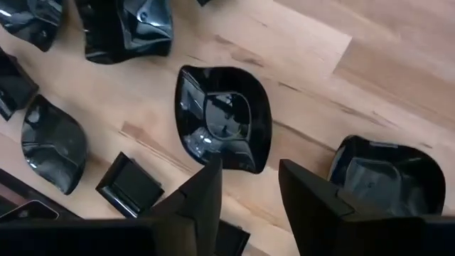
Is the glossy black wavy-rimmed plate at <129, 29> on the right-hand or left-hand side of the glossy black dish at <223, 114> in this picture?
Left.
do the fingertips undershoot the glossy black dish at <223, 114> when the gripper goes 20 centimetres forward?
No.
Where is the glossy black dish at <223, 114> vertically in the frame compared to the glossy black wavy-rimmed plate at <129, 29>, up or down?
Down.
